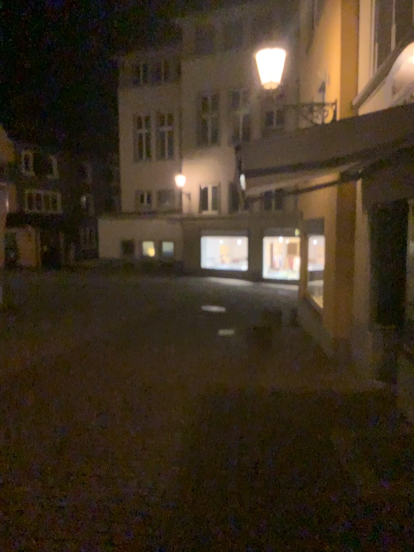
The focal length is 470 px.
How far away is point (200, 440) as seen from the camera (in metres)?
3.91

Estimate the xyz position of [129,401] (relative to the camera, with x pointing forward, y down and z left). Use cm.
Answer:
(466, 131, 77)

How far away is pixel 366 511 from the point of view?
280cm

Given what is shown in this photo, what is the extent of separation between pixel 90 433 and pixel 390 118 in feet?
10.7

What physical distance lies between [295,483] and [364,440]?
3.19 ft

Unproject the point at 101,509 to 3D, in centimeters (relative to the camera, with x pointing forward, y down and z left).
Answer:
(281, 144, 63)

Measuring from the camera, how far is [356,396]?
16.1ft

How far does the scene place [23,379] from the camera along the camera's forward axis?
16.1 ft

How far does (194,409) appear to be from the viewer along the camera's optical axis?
4621mm

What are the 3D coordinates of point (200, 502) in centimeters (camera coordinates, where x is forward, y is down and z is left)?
(296, 148, 4)

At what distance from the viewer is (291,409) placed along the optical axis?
15.3 ft

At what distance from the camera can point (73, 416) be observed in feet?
13.7

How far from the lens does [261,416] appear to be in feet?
14.8

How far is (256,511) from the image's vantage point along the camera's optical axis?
285 centimetres

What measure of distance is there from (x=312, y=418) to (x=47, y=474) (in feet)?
7.97
